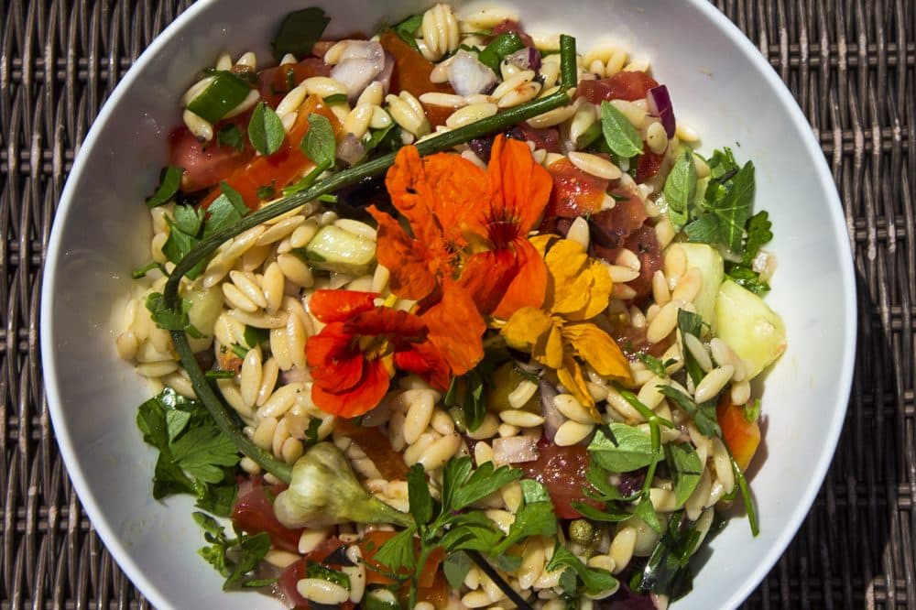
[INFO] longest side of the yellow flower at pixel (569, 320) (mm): 44
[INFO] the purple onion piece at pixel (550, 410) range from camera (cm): 31.4
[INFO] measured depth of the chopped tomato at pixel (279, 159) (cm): 32.0
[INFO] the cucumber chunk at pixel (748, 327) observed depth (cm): 32.9
